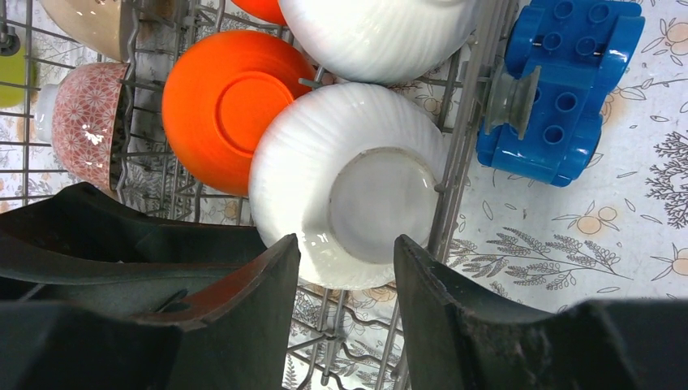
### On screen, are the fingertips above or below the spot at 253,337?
In the image, the fingertips are above the spot at 253,337.

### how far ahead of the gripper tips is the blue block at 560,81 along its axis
The blue block at 560,81 is 2.9 inches ahead.

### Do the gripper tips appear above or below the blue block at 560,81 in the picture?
The gripper tips appear below the blue block at 560,81 in the picture.

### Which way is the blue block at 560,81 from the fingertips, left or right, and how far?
Looks like 4.2 inches right.

